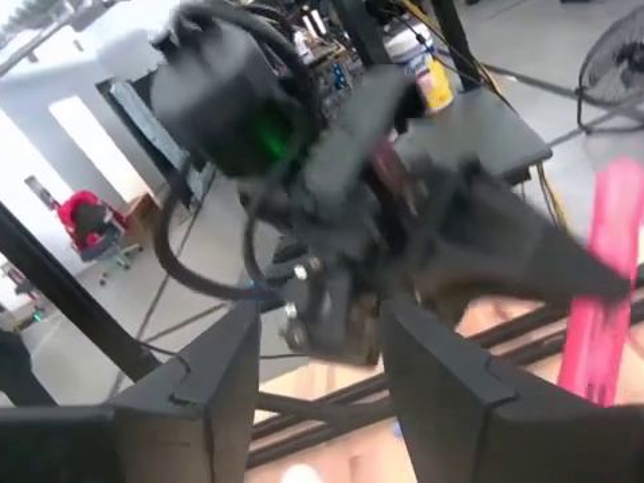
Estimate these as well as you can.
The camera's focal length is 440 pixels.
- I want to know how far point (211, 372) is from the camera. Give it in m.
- 0.07 m
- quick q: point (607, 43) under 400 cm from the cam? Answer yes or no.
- yes
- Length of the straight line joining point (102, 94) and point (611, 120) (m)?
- 5.20 m
